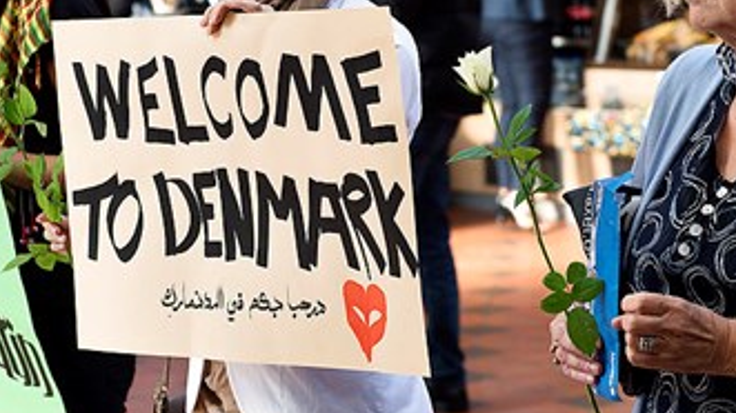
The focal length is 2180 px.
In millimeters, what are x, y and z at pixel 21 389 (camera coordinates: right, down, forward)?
(-576, 305, 3627)

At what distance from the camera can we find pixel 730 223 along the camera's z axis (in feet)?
8.74

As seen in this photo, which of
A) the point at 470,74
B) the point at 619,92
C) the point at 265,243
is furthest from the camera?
the point at 619,92

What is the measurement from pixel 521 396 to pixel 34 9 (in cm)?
391

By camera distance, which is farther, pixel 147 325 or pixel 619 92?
pixel 619 92

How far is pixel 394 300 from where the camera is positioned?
2918mm

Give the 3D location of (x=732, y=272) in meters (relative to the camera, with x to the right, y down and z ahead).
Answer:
(0.44, 0.08, 2.64)

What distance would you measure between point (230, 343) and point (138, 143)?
1.13ft

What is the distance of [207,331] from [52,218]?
0.41 metres

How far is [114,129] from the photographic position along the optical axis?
3236mm

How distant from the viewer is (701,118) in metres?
2.81

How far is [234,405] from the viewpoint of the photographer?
10.2ft

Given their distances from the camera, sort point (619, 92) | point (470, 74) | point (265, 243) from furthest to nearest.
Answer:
point (619, 92) > point (265, 243) > point (470, 74)

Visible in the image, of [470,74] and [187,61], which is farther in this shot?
[187,61]

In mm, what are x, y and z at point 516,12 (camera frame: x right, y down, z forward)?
(700, -914, 10255)

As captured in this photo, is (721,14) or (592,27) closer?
(721,14)

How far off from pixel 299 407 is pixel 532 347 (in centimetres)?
506

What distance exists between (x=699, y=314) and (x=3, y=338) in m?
1.50

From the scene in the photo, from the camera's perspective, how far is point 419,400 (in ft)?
10.3

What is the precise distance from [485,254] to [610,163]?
3.25 feet

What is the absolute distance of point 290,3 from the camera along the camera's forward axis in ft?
10.3

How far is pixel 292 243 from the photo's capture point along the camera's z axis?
305 centimetres

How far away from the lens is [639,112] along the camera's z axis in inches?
415
